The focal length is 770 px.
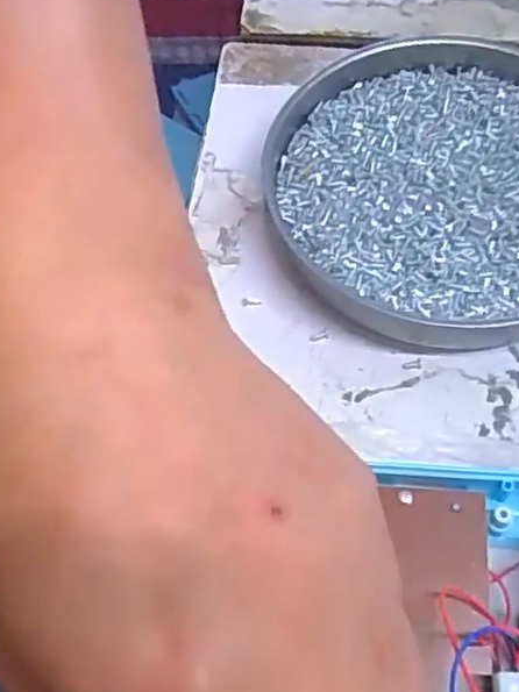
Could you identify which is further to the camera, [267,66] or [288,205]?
[267,66]

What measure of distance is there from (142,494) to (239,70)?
26.3 cm

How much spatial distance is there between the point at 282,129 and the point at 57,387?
19.6 centimetres

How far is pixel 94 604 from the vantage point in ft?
0.40

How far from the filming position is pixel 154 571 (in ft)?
0.41

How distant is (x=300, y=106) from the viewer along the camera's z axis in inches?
12.16

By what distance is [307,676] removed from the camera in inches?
4.90

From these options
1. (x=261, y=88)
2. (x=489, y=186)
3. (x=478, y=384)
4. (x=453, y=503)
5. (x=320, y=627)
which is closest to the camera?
(x=320, y=627)

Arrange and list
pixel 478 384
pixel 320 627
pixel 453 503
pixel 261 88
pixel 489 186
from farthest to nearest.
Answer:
pixel 261 88
pixel 489 186
pixel 478 384
pixel 453 503
pixel 320 627

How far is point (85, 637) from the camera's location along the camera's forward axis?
121mm

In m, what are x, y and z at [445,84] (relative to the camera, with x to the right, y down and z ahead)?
(0.078, -0.109, 0.317)

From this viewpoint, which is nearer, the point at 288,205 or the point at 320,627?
the point at 320,627

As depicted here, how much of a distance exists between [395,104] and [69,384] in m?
0.22

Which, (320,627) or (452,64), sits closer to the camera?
(320,627)

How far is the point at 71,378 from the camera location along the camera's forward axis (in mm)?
141

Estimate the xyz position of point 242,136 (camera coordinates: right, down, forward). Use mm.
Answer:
(-7, -89, 327)

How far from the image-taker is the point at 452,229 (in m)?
0.29

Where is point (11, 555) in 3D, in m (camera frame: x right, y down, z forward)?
(-0.042, 0.035, 0.134)

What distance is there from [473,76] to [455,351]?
125mm

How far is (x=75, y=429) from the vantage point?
5.33 inches

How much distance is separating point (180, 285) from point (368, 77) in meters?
0.19

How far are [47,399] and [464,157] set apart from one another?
0.22 metres

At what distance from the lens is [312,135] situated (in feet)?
1.01
